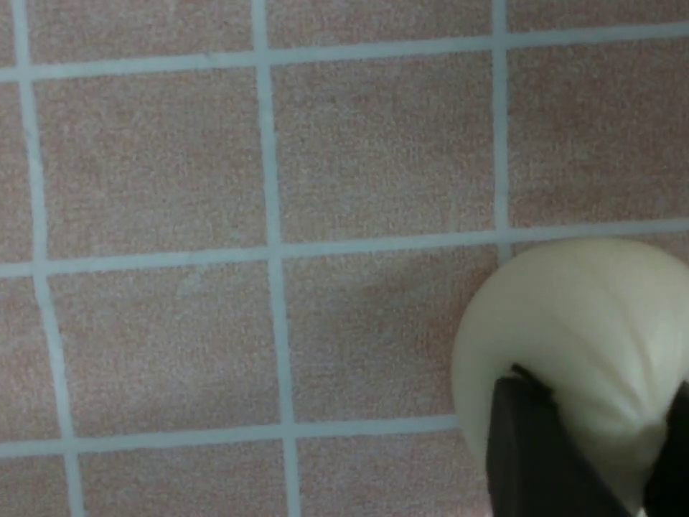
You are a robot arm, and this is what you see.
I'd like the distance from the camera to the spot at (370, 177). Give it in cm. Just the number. 13.5
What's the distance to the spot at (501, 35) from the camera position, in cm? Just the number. 13.2
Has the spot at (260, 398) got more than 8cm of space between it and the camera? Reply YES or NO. YES
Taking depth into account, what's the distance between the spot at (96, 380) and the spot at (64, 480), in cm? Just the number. 2.4
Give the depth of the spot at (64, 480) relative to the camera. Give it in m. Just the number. 0.141
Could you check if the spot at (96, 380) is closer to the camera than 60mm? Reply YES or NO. NO
